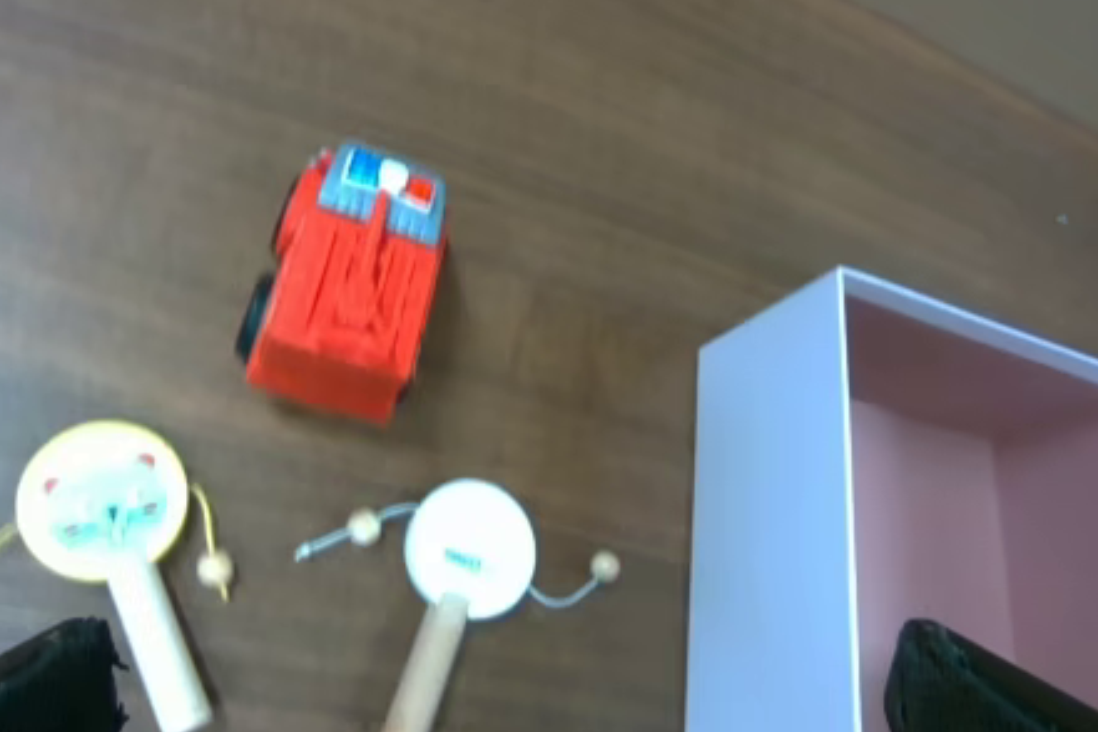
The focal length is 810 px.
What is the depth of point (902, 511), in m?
0.39
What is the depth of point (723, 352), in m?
0.36
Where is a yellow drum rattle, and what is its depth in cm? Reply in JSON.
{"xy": [105, 511], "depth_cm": 25.6}
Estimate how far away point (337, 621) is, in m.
0.28
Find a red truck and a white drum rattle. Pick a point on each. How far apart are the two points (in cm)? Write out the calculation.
Red truck: at (352, 282), depth ≈ 24.6 cm
White drum rattle: at (464, 546), depth ≈ 29.6 cm
Offset across the image ≈ 9.6 cm
Depth offset = 29.6 - 24.6 = 5.0 cm
Distance = sqrt(offset across the image^2 + depth offset^2) = sqrt(9.6^2 + 5.0^2) = 10.8 cm
